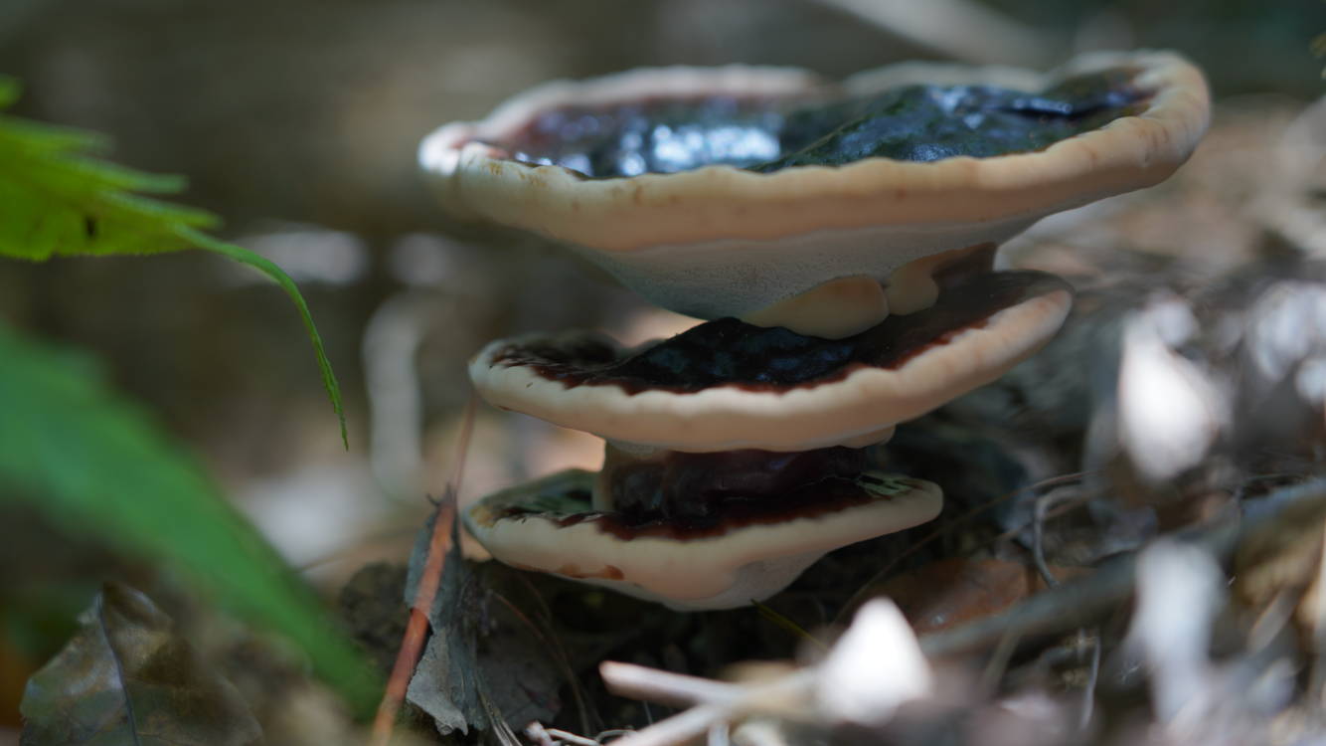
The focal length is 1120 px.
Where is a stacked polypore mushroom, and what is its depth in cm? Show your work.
Location: (781, 290)
Opposite edges: (468, 514), (1174, 58)
Span in pixels = sqrt((1174 - 468)^2 + (514 - 58)^2) = 840 px
True span ≈ 11.1 cm
Distance = focal length * true span / span in pixels = 1120 * 11.1 / 840 = 14.8 cm
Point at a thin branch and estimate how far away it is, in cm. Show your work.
Location: (424, 594)
Opposite edges: (382, 745), (475, 397)
Span in pixels = sqrt((475 - 382)^2 + (745 - 397)^2) = 360 px
True span ≈ 4.9 cm
Distance = focal length * true span / span in pixels = 1120 * 4.9 / 360 = 15.2 cm
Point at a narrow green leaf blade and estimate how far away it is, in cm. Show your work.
Location: (297, 302)
Opposite edges: (186, 229), (348, 449)
Span in pixels = sqrt((348 - 186)^2 + (449 - 229)^2) = 273 px
True span ≈ 3.4 cm
Distance = focal length * true span / span in pixels = 1120 * 3.4 / 273 = 13.9 cm
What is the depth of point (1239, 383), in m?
0.170
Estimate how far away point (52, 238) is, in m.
0.137
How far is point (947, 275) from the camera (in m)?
0.163
